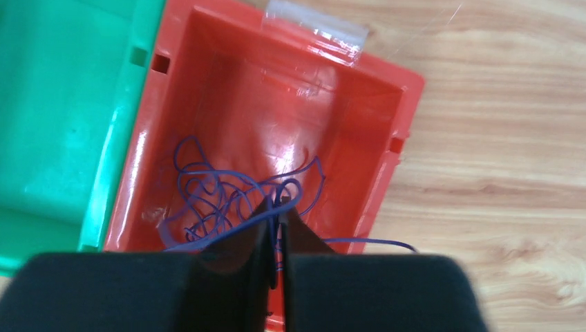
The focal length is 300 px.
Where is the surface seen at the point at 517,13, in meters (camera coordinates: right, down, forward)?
(0.169, -0.112, 0.219)

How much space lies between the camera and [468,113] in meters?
0.227

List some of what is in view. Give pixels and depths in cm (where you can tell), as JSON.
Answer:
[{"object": "purple cable", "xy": [208, 197]}, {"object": "red bin", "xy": [389, 142], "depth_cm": 14.2}]

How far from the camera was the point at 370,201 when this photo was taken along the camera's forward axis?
14.7 centimetres

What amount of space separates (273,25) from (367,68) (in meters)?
0.046

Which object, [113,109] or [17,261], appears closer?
[113,109]

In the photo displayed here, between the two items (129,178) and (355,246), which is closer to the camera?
(129,178)

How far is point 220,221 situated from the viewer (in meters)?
0.212

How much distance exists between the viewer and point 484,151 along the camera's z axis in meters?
0.235

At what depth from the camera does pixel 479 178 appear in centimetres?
23.9

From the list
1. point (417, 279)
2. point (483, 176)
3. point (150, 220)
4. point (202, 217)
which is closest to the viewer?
point (417, 279)

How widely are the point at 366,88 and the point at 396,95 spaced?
19 millimetres

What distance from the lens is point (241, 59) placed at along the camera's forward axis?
193mm

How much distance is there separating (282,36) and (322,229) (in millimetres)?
121

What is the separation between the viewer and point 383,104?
0.155 m

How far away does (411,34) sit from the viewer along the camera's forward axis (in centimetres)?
21.2

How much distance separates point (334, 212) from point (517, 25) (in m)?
0.200

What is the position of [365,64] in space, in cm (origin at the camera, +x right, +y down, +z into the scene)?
(3.4, -4.5, 13.4)
